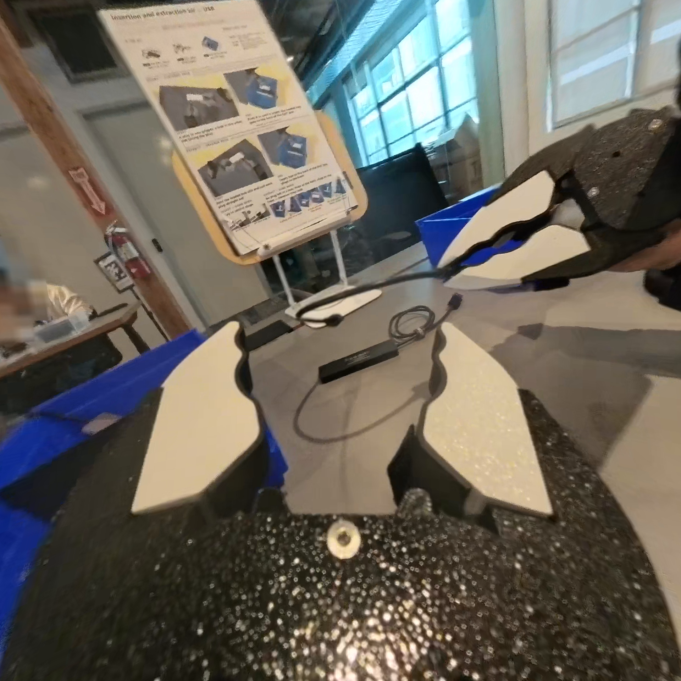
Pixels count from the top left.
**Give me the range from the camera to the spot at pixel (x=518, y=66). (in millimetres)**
3245 millimetres.

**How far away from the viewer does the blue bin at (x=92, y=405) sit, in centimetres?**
38.1 centimetres.

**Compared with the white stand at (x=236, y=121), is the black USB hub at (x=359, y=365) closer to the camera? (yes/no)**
Yes.

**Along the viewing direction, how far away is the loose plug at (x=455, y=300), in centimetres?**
43.4 centimetres.

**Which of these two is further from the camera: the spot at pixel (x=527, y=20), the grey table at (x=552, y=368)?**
The spot at pixel (x=527, y=20).

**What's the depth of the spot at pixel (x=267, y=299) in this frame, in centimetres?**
406.4 centimetres.

